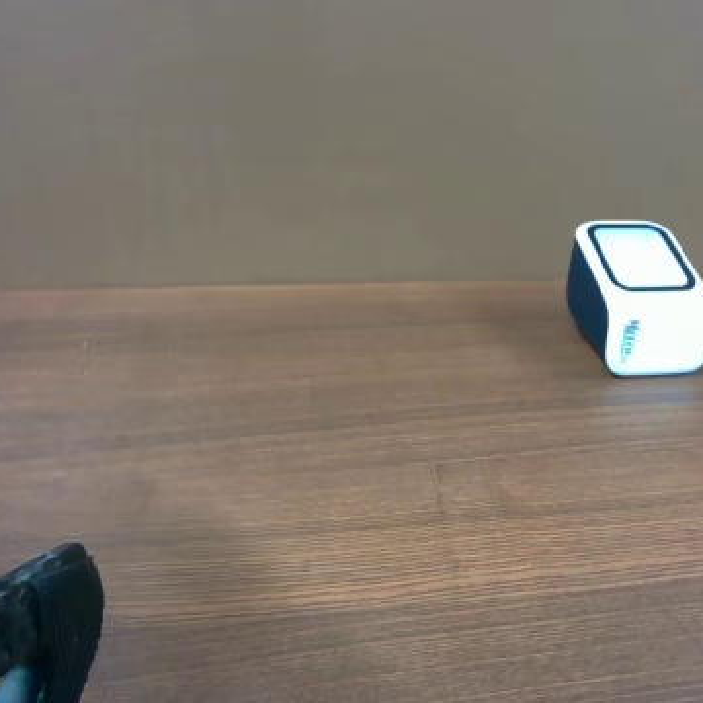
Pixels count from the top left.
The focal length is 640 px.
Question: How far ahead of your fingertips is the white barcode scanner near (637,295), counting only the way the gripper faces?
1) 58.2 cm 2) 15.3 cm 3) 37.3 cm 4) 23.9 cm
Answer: 3) 37.3 cm

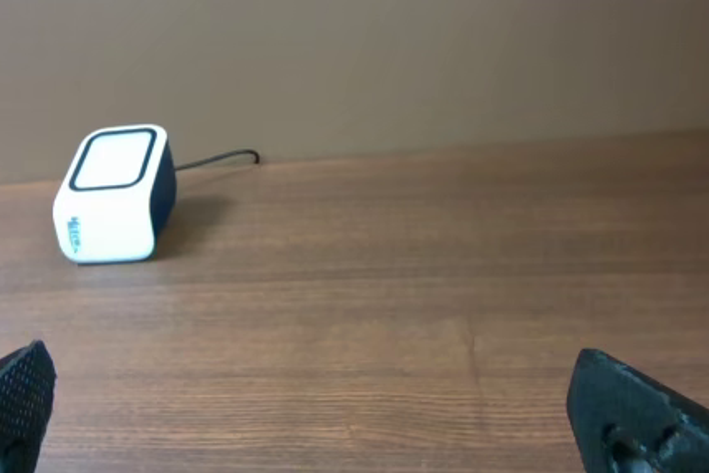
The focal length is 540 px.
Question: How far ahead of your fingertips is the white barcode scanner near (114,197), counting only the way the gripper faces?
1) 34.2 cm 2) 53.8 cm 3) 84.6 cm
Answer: 1) 34.2 cm

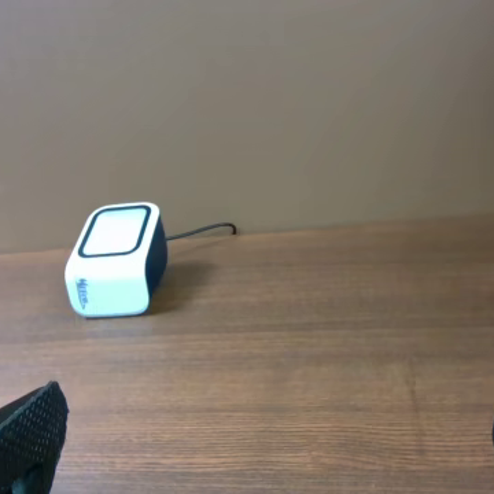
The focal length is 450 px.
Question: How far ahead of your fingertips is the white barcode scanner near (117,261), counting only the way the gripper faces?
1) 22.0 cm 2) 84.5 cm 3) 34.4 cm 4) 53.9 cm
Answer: 3) 34.4 cm

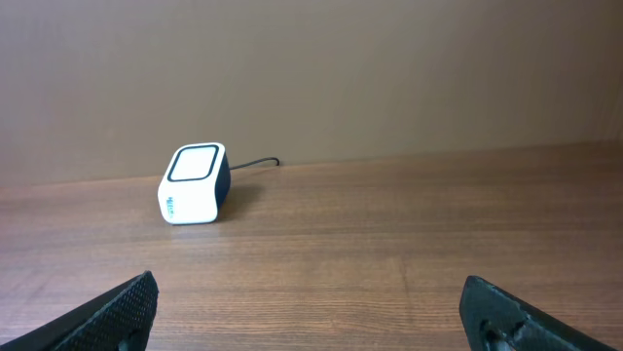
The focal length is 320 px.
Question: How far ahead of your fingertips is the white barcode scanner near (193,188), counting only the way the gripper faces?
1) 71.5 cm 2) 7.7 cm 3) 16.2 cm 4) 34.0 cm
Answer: 4) 34.0 cm

